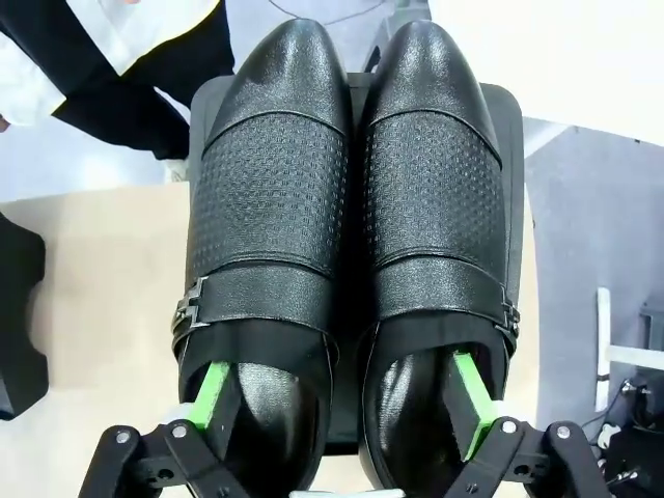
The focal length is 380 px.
> Tell me the distance between the camera and pixel (599, 254). Tell me briefly.
It's roughly 118.1 cm from the lens.
> Okay, pixel (645, 268) versus pixel (476, 469): which one's closer to the camera? Tell me briefly.
Pixel (476, 469) is closer.
> Straight-line distance, pixel (29, 357) to pixel (570, 306)? Tell me briefly.
Approximately 145.0 cm.
> What distance is pixel (29, 357) from the camera at? Tell me briefly.
It's roughly 27.3 cm from the lens.
> what depth is pixel (570, 306) at
Tell me briefly.
Approximately 115.5 cm.
> How far into the scene is pixel (16, 254), counting from the camera? Tell me briefly.
Somewhere near 26.4 cm.
